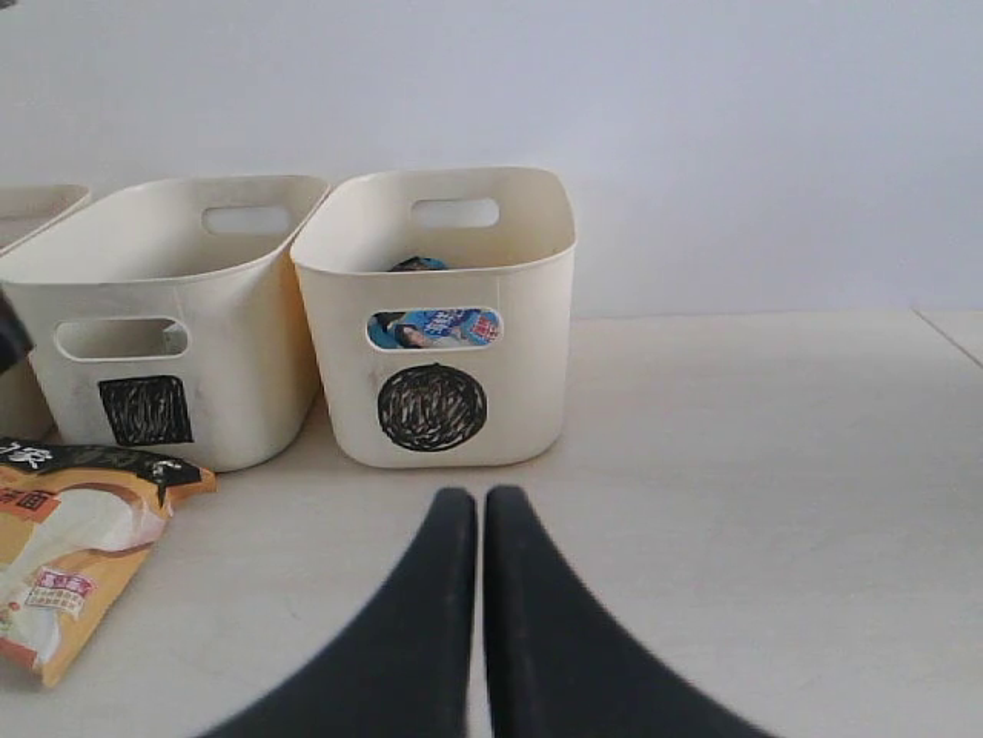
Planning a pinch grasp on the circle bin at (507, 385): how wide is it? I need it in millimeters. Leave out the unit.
161
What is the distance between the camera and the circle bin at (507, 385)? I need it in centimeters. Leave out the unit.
47.2
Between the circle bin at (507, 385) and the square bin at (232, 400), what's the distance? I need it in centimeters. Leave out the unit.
17.6
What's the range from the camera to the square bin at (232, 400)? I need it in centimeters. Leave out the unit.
48.5
